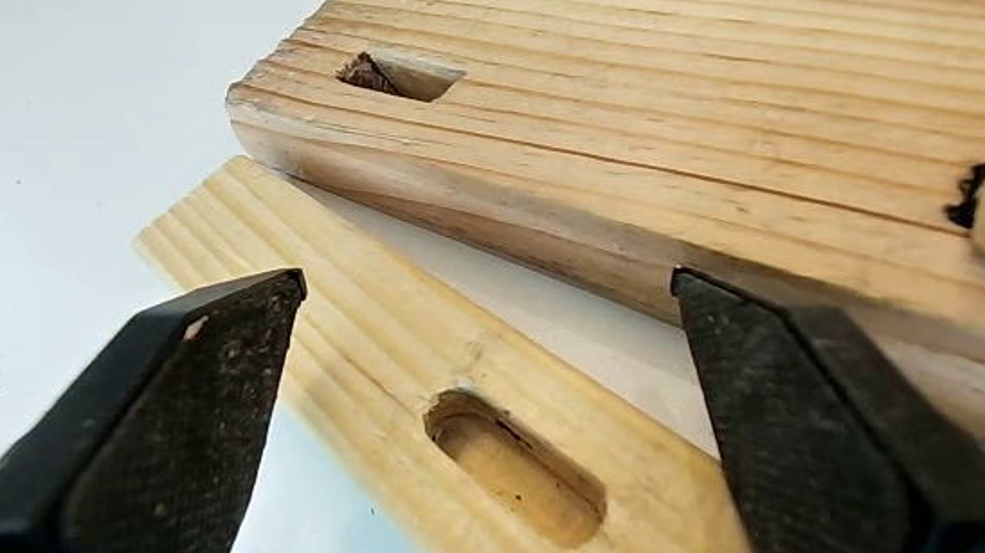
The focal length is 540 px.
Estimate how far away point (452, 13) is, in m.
0.155
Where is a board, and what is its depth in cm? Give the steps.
Position in the image: (577, 517)
Edges: (402, 527), (525, 338)
Size in the image = sqrt((525 - 402)**2 + (527 - 338)**2) = 225 px
Physical size ~ 3.9 cm
Distance from the camera = focal length * physical size / size in the image = 540 * 3.9 / 225 = 9.4 cm
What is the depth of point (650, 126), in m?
0.113
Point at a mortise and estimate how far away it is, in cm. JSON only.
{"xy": [514, 465], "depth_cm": 9.8}
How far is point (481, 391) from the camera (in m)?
0.102
